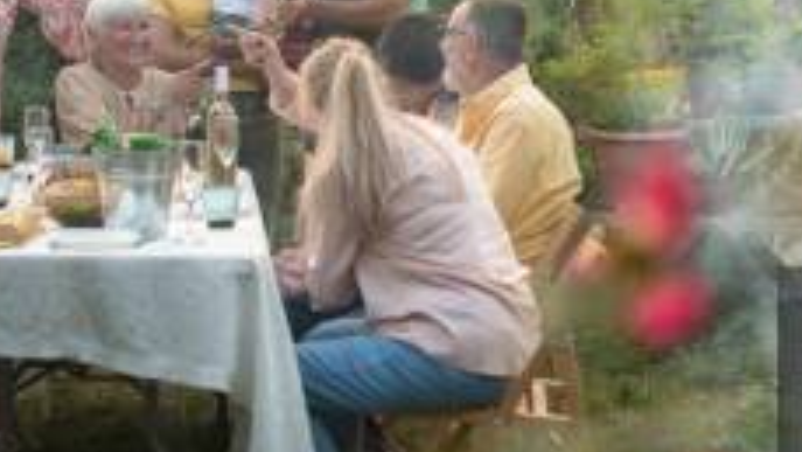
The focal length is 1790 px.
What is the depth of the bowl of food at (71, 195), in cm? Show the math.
Edge pixels: (70, 154), (70, 227)
True size ~ 16.7 cm
Size in pixels = 227 - 154 = 73 px
Depth = focal length * true size / size in pixels = 1790 * 16.7 / 73 = 409.5 cm
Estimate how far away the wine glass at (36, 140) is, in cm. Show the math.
Edge pixels: (36, 104), (41, 168)
True size ~ 18.4 cm
Size in pixels = sqrt((41 - 36)**2 + (168 - 104)**2) = 64 px
Depth = focal length * true size / size in pixels = 1790 * 18.4 / 64 = 514.6 cm
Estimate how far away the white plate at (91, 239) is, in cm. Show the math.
Edge pixels: (46, 242), (137, 241)
True size ~ 20.0 cm
Size in pixels = sqrt((137 - 46)**2 + (242 - 241)**2) = 91 px
Depth = focal length * true size / size in pixels = 1790 * 20.0 / 91 = 393.4 cm
